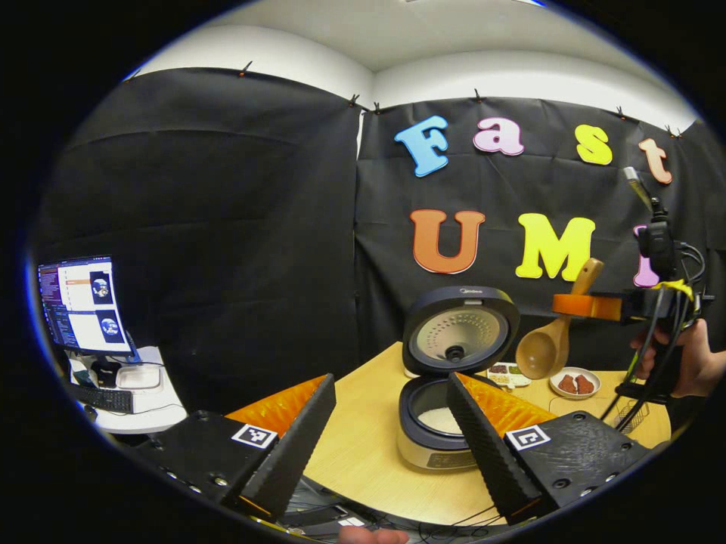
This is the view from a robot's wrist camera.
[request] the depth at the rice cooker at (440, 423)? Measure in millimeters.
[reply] About 385 mm
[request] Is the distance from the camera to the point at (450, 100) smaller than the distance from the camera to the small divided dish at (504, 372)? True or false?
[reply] False
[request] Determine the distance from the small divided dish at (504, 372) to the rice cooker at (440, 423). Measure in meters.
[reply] About 0.369 m
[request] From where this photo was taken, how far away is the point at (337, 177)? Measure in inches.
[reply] About 39.9 in
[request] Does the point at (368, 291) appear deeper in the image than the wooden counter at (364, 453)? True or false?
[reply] True
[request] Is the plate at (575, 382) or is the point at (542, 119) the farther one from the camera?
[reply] The point at (542, 119)
